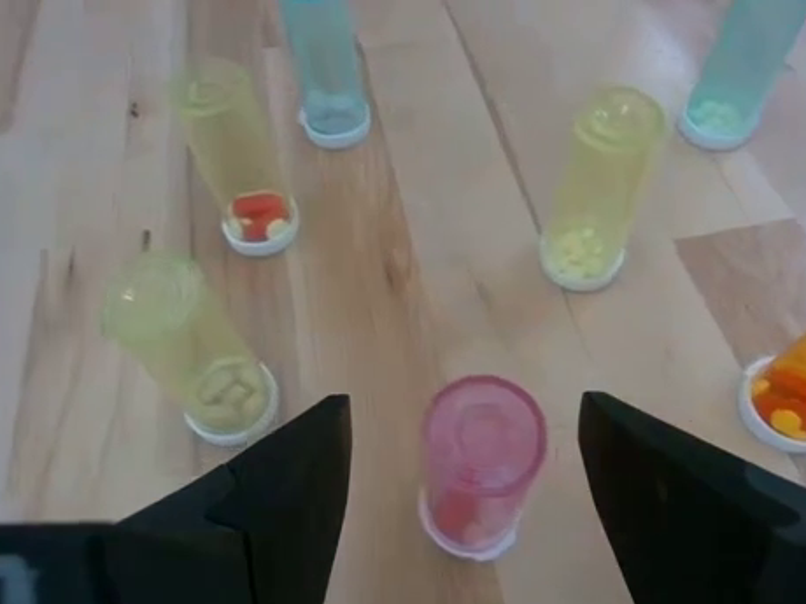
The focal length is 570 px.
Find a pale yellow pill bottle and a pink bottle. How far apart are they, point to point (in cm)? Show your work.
Pale yellow pill bottle: pixel (619, 123), depth ≈ 14.1 cm
Pink bottle: pixel (482, 426), depth ≈ 10.1 cm
Difference across the image ≈ 7.8 cm
Depth difference = 14.1 - 10.1 = 4.0 cm
Distance = √(difference across the image² + depth difference²) = √(7.8² + 4.0²) = 8.8 cm
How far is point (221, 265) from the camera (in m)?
0.197
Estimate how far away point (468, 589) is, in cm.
14.1
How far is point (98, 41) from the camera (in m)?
0.267
